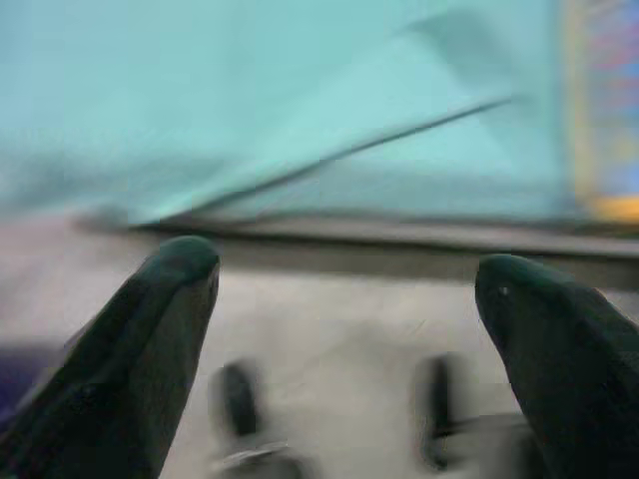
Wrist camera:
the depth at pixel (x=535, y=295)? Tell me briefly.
7.8 centimetres.
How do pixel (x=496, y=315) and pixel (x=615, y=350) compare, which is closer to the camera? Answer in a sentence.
That would be pixel (x=615, y=350).
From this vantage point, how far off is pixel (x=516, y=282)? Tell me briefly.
Depth: 8.6 centimetres.
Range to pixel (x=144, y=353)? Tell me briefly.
Estimated at 6.1 centimetres.
